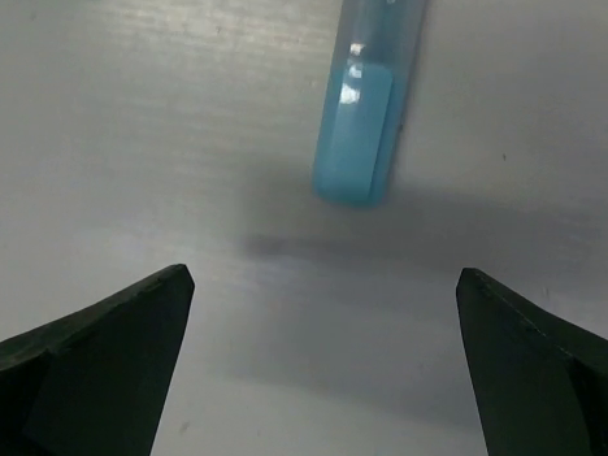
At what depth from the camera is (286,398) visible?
200 millimetres

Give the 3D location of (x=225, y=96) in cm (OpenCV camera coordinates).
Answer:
(-2.6, -4.3, 16.9)

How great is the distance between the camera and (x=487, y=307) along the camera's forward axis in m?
0.117

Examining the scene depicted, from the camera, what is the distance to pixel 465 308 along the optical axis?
0.137 m

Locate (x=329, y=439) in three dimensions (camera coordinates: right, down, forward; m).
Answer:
(0.010, 0.084, 0.203)

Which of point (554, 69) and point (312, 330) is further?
point (312, 330)

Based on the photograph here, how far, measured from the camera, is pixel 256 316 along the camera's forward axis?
7.54 inches

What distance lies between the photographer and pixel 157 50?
168 millimetres

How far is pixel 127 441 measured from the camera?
112mm

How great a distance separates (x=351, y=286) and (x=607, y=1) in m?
0.122

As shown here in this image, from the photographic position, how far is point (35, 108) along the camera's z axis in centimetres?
18.0

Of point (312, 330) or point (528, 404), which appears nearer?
point (528, 404)

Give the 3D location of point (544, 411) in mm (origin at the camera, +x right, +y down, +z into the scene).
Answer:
(41, 31, 84)

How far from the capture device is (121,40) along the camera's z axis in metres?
0.169

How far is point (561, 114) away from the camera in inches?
6.09

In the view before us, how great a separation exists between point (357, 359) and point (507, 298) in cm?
8.9

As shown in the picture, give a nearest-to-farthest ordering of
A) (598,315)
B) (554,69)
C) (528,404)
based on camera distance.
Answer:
(528,404) < (554,69) < (598,315)

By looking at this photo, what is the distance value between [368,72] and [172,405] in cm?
15.0

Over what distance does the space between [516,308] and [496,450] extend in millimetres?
33

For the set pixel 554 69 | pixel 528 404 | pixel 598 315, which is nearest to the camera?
pixel 528 404

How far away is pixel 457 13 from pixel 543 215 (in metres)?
0.071

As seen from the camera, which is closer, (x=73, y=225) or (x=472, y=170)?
(x=472, y=170)

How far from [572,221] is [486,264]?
32 millimetres
